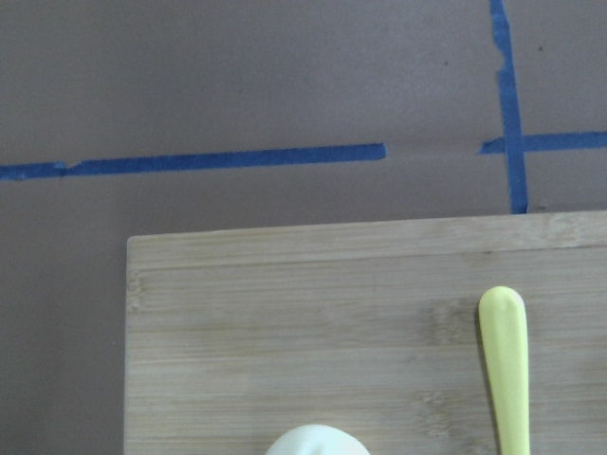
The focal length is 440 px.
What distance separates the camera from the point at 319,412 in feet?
0.734

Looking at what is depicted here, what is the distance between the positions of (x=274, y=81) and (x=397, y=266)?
134 millimetres

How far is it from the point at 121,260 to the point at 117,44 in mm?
139

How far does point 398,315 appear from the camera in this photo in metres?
0.227

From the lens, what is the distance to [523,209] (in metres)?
0.245

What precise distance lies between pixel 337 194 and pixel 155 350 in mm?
132

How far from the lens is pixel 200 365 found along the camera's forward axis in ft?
0.761

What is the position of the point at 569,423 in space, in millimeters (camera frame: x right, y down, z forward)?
(129, 96, 212)

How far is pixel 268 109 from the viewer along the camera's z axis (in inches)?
10.46

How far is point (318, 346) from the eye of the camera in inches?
8.99

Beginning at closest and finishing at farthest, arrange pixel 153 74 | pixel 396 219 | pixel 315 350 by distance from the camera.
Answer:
pixel 315 350
pixel 396 219
pixel 153 74

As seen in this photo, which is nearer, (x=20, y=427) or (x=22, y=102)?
(x=20, y=427)

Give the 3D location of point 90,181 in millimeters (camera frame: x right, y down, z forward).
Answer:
(-131, -27, 268)

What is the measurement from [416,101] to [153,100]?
0.161 meters

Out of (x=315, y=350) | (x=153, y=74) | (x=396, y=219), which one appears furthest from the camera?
(x=153, y=74)

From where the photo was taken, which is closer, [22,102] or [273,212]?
[273,212]

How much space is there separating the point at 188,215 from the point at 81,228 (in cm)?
6.6

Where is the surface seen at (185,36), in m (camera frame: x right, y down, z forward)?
(-0.075, -0.120, 0.277)

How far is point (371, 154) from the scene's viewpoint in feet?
0.842

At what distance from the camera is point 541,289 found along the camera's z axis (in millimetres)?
223

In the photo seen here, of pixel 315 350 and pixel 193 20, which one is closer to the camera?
pixel 315 350

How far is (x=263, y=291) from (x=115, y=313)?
3.60 inches

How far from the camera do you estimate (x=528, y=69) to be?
10.09 inches
